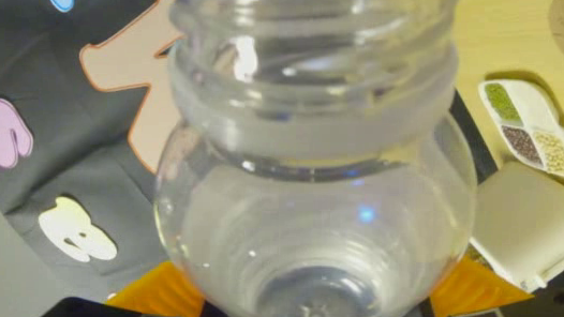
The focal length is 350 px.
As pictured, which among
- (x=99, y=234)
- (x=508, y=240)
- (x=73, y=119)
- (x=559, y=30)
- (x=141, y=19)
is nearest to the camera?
(x=559, y=30)

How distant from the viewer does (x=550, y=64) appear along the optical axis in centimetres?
26.3

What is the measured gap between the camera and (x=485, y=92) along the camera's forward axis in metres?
0.392

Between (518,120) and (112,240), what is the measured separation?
950 mm

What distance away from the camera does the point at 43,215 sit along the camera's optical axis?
0.859 m

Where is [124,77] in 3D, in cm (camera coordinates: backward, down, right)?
(-70.2, -18.7, -35.0)

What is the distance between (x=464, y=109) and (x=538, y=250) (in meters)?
0.441

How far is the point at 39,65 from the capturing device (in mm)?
716

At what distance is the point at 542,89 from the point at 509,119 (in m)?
0.085

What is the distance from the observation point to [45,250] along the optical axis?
91.4 cm

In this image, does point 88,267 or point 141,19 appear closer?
point 141,19

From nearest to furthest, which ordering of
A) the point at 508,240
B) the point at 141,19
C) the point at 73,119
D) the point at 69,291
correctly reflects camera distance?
the point at 508,240 → the point at 141,19 → the point at 73,119 → the point at 69,291

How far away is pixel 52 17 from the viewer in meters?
0.675

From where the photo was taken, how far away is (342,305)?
3.05 inches

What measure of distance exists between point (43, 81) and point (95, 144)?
239 mm

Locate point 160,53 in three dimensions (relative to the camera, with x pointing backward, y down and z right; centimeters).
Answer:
(-67.8, -24.2, -26.2)

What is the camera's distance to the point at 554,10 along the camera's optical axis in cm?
20.6

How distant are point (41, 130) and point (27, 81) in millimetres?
150

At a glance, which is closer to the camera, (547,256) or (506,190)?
(547,256)

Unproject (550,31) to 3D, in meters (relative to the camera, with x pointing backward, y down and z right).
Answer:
(-0.230, -0.121, 0.244)

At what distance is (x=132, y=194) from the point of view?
0.794m

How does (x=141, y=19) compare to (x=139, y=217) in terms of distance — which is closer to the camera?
(x=141, y=19)

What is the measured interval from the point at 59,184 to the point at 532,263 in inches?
39.49
